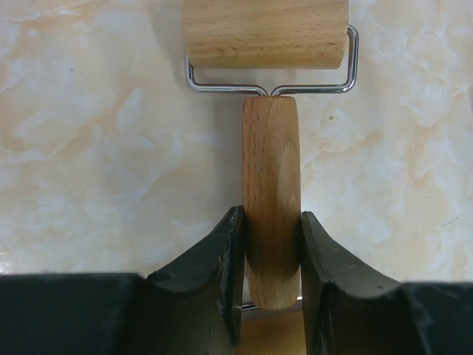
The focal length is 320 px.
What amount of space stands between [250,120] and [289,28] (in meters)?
0.04

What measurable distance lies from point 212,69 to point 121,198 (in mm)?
71

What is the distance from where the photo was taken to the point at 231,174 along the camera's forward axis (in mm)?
154

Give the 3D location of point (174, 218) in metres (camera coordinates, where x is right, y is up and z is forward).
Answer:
(-0.028, -0.018, 0.151)

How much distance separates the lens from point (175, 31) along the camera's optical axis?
0.14 metres

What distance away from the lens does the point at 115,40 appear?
14.0cm

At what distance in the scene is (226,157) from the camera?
0.15 meters

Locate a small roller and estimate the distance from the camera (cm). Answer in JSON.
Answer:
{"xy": [271, 147], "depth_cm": 12.6}

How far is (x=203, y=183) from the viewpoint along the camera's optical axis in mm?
152

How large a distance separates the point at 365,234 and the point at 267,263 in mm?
73

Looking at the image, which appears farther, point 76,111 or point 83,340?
point 76,111

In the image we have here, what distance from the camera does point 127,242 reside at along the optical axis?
0.15 meters

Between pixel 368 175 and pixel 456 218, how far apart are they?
72 mm

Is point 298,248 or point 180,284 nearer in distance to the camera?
point 180,284

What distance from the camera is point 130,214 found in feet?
0.48

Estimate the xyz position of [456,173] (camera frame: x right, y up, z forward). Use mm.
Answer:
(136, 3, 181)

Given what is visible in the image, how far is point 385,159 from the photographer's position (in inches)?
6.71

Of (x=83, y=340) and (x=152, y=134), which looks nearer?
(x=83, y=340)
